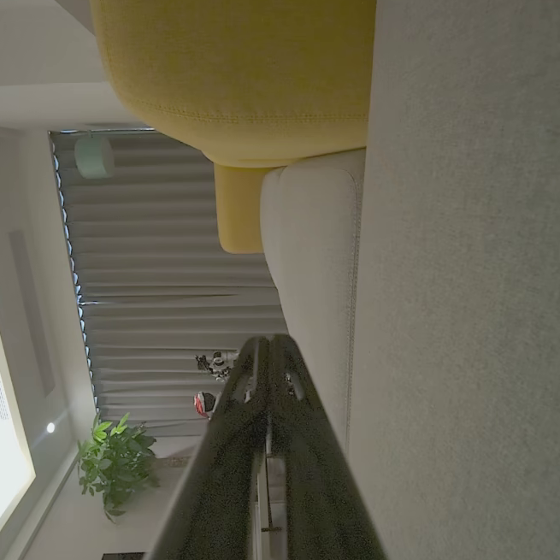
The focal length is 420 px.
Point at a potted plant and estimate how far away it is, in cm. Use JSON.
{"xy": [115, 466], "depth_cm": 349.4}
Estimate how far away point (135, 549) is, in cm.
309.7
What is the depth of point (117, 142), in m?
3.549
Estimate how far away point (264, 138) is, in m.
0.557
